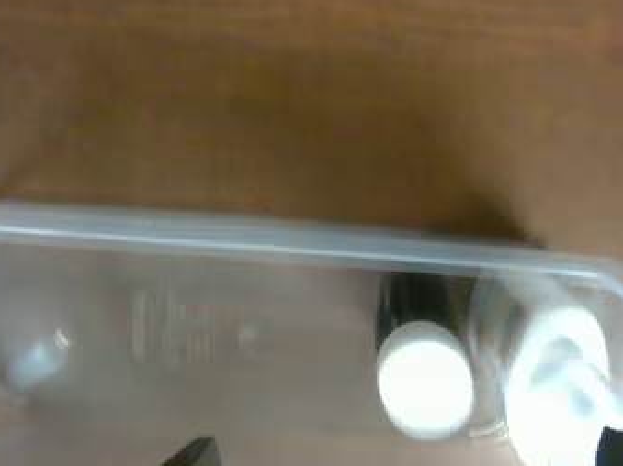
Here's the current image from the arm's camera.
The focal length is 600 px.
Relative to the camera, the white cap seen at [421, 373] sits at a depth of 18.3 centimeters.
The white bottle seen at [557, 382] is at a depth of 17.8 centimeters.
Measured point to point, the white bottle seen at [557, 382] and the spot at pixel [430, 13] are 17.8 centimeters apart.
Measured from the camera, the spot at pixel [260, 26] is 28.5 centimeters away.
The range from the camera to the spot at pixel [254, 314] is 30.9 centimeters.
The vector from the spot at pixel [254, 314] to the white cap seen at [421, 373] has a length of 14.0 centimeters.
